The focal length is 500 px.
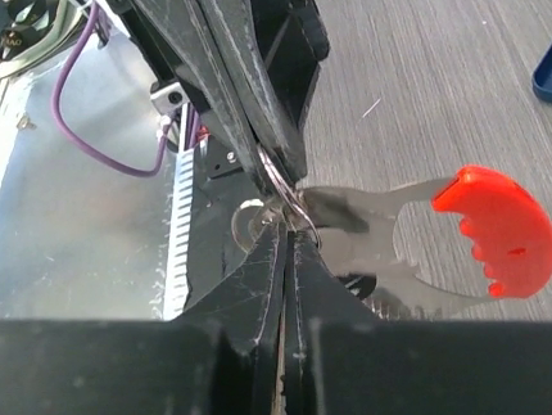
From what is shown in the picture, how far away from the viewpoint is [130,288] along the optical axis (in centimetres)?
50.8

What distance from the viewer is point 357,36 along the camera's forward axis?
50.6cm

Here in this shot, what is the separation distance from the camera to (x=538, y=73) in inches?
14.51

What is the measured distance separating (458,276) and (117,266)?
13.61 inches

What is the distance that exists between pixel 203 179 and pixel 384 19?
0.811 feet

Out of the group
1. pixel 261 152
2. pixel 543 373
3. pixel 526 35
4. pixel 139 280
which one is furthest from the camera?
pixel 139 280

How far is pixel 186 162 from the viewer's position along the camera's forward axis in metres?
0.55

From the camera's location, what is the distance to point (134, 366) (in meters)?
0.03

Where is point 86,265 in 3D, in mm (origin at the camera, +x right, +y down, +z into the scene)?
(-207, 62, 560)

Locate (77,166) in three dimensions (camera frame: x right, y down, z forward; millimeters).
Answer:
(-258, -54, 661)

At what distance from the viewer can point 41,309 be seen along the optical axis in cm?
56.6

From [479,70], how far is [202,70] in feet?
1.11

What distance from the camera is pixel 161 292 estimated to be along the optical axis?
0.48 metres

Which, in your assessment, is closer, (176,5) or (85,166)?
(176,5)

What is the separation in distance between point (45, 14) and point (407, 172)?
0.76 m

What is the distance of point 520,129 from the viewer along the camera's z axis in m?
0.37

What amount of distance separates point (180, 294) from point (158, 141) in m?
0.20

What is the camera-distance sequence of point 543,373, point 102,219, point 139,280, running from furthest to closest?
point 102,219
point 139,280
point 543,373

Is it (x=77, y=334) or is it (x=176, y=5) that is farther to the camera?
(x=176, y=5)

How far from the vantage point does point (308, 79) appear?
0.19m

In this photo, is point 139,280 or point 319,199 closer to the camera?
point 319,199

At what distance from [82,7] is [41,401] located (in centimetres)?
86.4

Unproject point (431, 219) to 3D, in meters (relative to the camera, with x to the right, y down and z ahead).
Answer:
(0.118, 0.009, 0.378)
